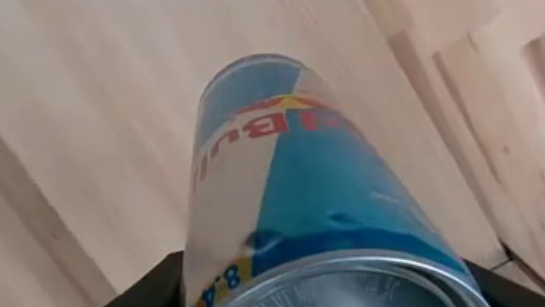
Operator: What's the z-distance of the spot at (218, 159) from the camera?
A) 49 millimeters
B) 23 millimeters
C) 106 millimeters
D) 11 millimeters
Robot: C
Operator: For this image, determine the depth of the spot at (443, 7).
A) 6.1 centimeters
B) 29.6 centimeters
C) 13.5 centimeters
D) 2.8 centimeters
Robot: B
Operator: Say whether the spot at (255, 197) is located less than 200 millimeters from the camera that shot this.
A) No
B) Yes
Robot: B
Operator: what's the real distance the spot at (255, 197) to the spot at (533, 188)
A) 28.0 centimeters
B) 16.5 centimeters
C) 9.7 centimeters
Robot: A
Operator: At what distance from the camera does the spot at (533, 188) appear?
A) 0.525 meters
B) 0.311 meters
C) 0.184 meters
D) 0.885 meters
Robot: B
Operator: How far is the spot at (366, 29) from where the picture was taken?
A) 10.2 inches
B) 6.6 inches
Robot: A
